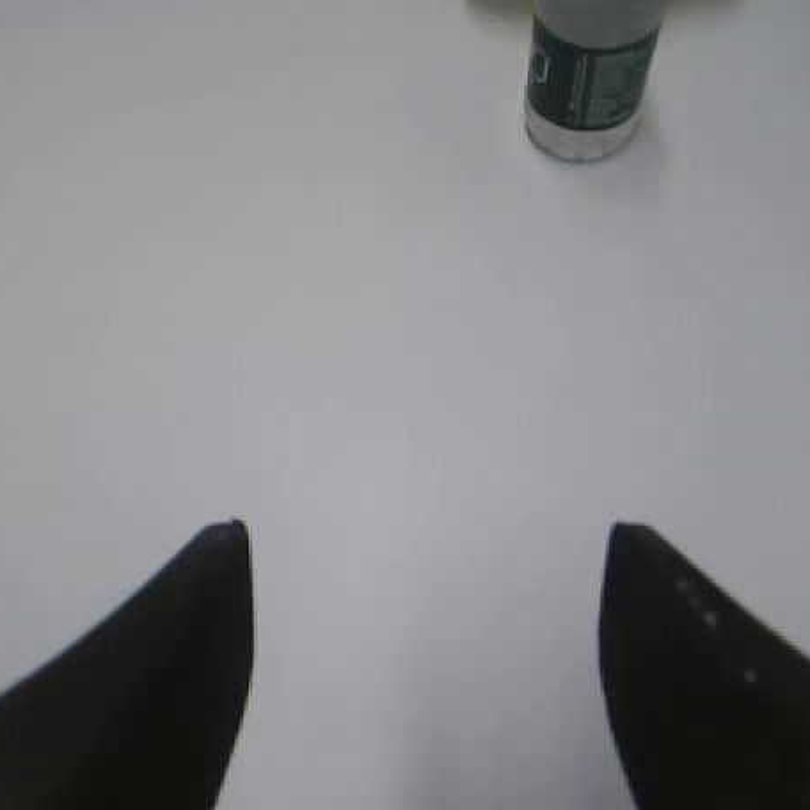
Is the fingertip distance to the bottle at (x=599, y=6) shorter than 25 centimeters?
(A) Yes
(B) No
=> (B)
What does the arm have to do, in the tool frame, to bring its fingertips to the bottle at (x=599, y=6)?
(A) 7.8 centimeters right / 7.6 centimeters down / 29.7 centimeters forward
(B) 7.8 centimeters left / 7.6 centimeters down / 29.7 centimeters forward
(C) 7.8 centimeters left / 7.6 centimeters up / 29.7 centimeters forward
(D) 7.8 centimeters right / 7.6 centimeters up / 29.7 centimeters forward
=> (D)
